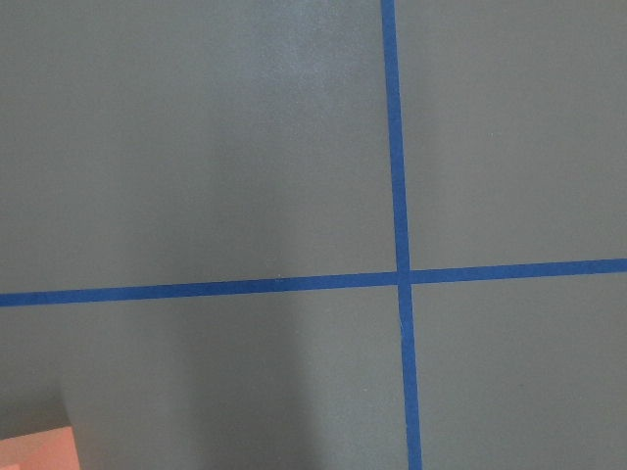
Give me the depth of the surface at (229,120). Give it in centimeters.
Answer: 34.4 centimeters
What's the depth of the surface at (387,34) in this frame (centimeters)?
Answer: 34.1 centimeters
what depth is the surface at (422,270) at
Give it in centimeters.
Answer: 33.8 centimeters
